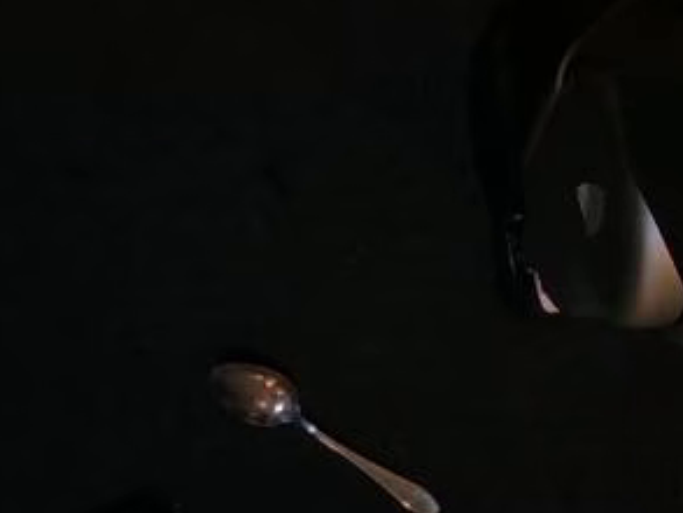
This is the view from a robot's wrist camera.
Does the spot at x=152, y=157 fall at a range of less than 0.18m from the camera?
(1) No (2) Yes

1

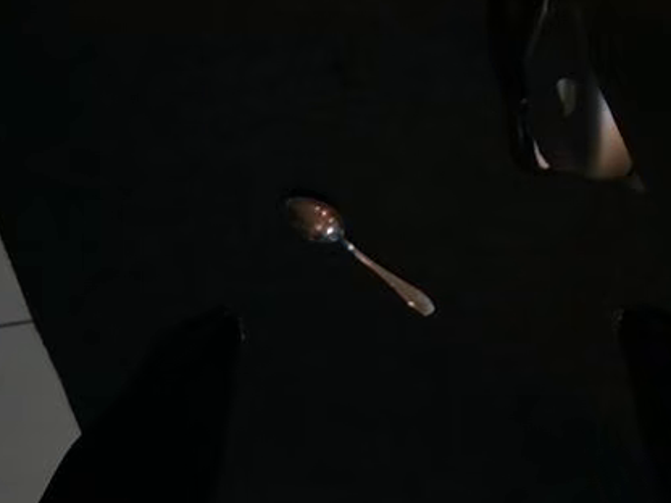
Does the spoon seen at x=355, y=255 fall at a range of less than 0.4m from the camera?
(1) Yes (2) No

2

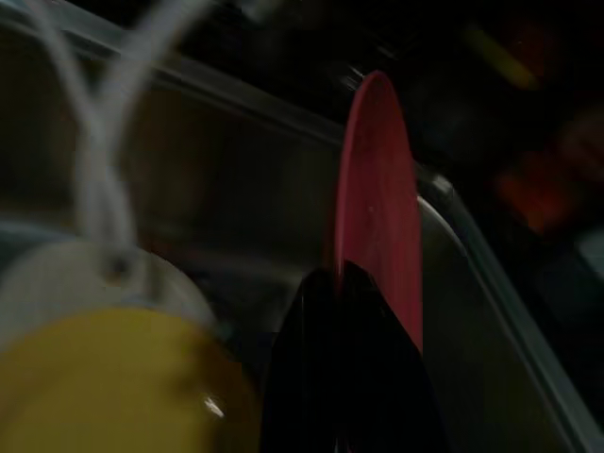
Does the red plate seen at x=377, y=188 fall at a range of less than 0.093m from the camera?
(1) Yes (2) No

2

